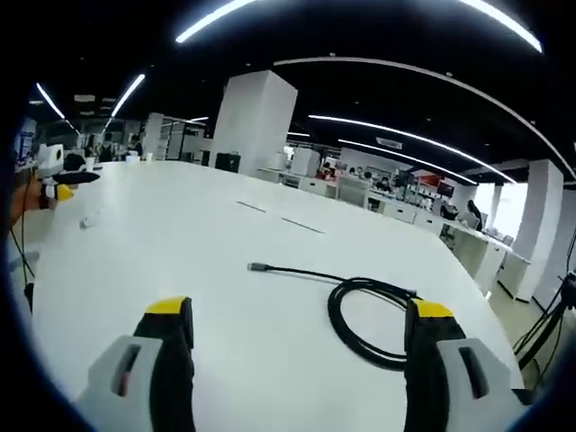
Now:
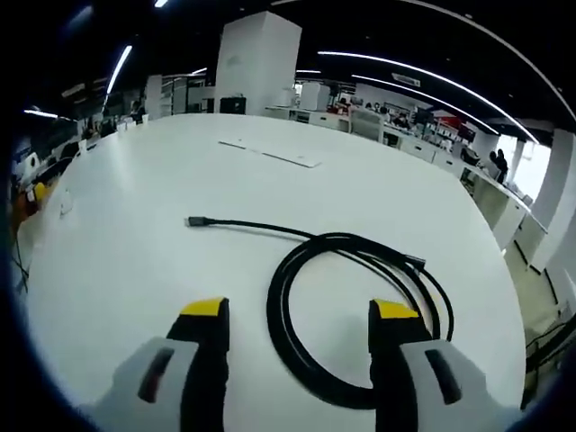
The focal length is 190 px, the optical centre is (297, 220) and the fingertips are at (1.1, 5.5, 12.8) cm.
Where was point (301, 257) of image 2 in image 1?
[341, 292]
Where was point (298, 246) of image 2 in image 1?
[337, 286]
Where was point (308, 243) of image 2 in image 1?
[342, 284]
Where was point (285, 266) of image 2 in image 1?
[335, 296]
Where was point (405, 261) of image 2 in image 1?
[406, 293]
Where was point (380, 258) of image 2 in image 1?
[392, 294]
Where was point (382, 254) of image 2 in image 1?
[393, 291]
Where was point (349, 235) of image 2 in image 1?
[368, 279]
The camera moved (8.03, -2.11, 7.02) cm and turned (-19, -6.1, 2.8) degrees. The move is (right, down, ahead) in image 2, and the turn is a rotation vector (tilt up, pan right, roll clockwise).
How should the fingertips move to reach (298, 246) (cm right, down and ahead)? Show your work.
Same point in image 1: (337, 286)
Lens distortion: small
Without the rotation = (337, 286) rotated by (19, 6.1, -2.8) degrees = (358, 219)
Shift in x = 358 - 298 = 60 px
Pixels from centre = 358 - 297 = 61 px
Depth = (focal length * move right - pixels from centre * move ahead) / shift = (190 * 8.03 - 61 * 7.02) / 60 = (1525.7 - 428.22) / 60 = 1097.48 / 60 = 18.3 cm
Right of the camera = (x - centre x) * depth / focal length = (298 - 297) * 18.3 / 190 = 0.1 cm
Down from the camera = (y - centre y) * depth / focal length = (246 - 220) * 18.3 / 190 = 2.5 cm
Offset = (right, down, depth) - fingertips = (0.1, 2.5, 18.3) - (1.1, 5.5, 12.8) = (-1.0, -3.0, 5.5) cm
Would closing now pinch that exact spot? no
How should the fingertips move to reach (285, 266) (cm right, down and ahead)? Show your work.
Same point in image 1: (335, 296)
Lens distortion: small
Without the rotation = (335, 296) rotated by (19, 6.1, -2.8) degrees = (355, 228)
Shift in x = 355 - 285 = 70 px
Pixels from centre = 355 - 297 = 58 px
Depth = (focal length * move right - pixels from centre * move ahead) / shift = (190 * 8.03 - 58 * 7.02) / 70 = (1525.7 - 407.16) / 70 = 1118.54 / 70 = 16.0 cm
Right of the camera = (x - centre x) * depth / focal length = (285 - 297) * 16.0 / 190 = -1.0 cm
Down from the camera = (y - centre y) * depth / focal length = (266 - 220) * 16.0 / 190 = 3.9 cm
Offset = (right, down, depth) - fingertips = (-1.0, 3.9, 16.0) - (1.1, 5.5, 12.8) = (-2.1, -1.6, 3.2) cm
Would closing now pinch that exact spot? no
